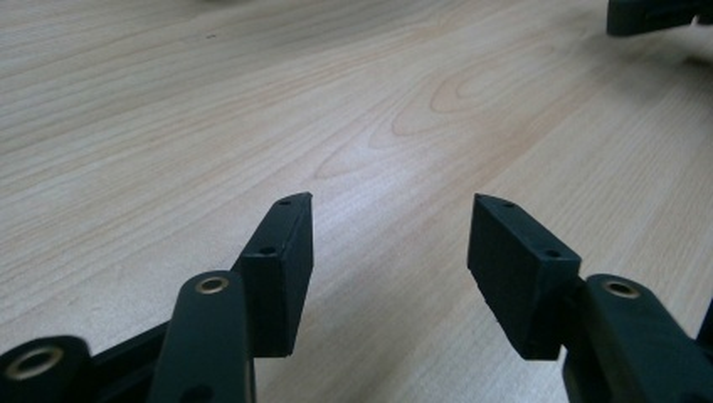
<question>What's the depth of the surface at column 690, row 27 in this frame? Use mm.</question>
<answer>302</answer>
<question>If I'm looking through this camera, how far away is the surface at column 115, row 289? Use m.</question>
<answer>0.110</answer>
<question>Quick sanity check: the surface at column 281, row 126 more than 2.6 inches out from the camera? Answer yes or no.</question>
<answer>Yes</answer>
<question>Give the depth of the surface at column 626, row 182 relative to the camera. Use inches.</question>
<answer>7.0</answer>
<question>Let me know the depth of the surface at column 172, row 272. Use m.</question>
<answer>0.116</answer>
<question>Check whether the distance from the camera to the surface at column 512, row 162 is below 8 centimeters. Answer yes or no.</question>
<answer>No</answer>
